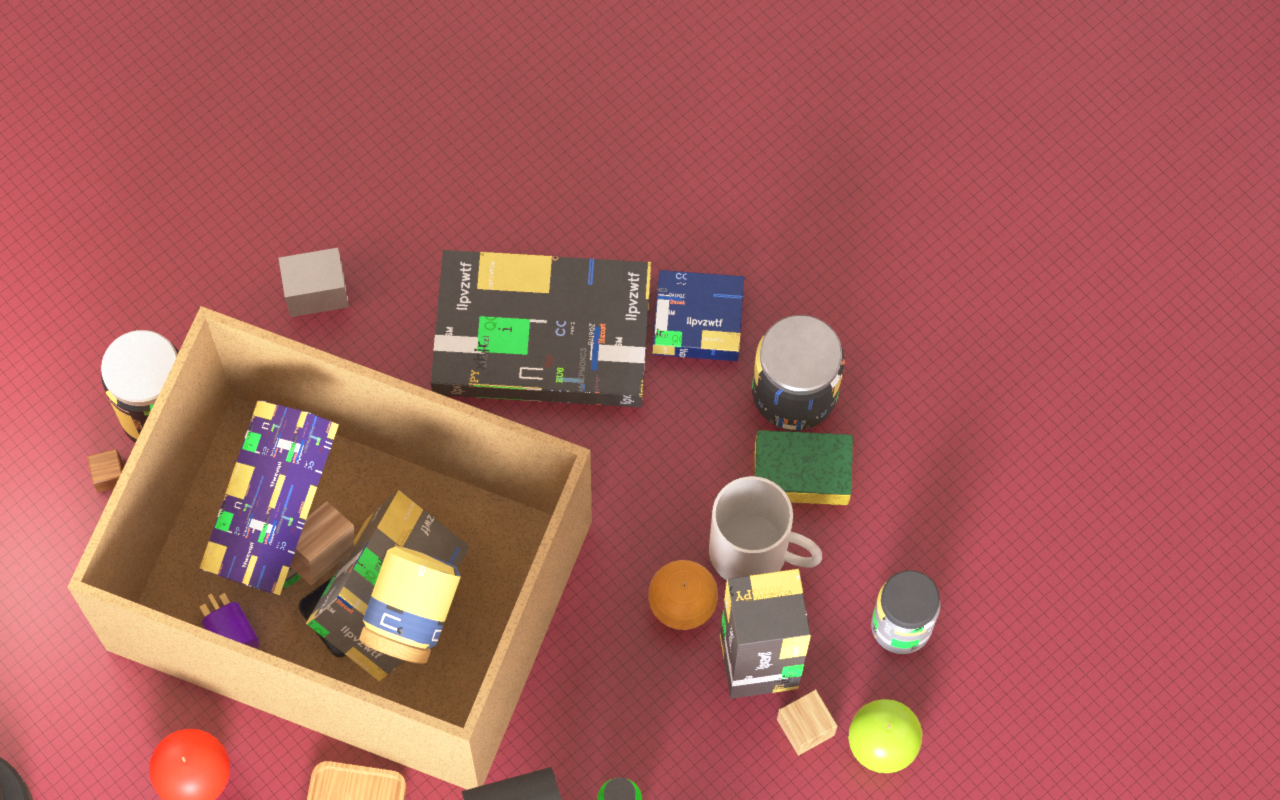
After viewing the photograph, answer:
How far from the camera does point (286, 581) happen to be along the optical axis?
9.495 feet

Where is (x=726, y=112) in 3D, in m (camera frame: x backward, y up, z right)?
(-3.104, 0.306, 0.092)

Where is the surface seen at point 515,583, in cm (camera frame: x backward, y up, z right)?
(-291.9, -18.4, -12.5)

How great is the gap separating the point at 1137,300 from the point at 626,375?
54.2 centimetres

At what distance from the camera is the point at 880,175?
121.26 inches

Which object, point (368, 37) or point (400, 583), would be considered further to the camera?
point (368, 37)

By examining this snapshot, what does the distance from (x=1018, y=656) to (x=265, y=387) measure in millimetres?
797

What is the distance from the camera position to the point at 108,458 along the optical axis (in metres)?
2.932

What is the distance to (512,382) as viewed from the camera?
295.9 cm

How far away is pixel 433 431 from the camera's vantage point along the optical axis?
111.75 inches

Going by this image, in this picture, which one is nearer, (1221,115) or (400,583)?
(400,583)

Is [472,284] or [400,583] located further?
[472,284]

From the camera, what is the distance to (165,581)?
291.6cm

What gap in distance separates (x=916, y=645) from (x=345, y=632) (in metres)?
0.563

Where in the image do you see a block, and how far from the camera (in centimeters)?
(313,282), 297.4 centimeters

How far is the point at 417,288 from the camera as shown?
3.031 m

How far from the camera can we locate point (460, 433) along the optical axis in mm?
2812

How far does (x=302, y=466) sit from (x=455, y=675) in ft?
0.931
